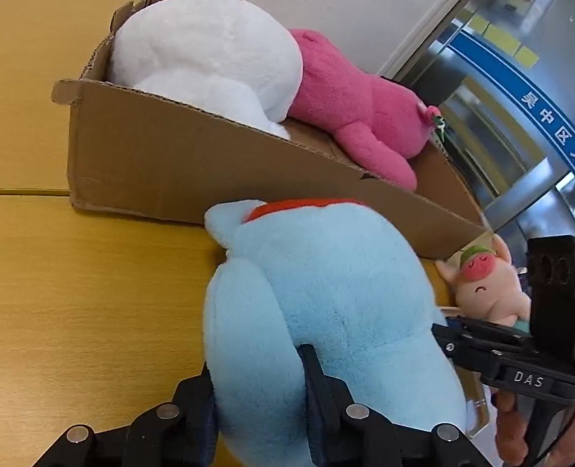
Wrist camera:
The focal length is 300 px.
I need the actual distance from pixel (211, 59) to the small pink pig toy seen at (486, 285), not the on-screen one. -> 35.1 centimetres.
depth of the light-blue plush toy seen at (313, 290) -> 11.6 centimetres.
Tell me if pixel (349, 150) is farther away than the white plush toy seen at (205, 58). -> Yes.
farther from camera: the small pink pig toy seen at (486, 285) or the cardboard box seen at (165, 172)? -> The small pink pig toy.
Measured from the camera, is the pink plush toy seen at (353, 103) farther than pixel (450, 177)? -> No.
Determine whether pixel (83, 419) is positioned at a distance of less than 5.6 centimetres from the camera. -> No.
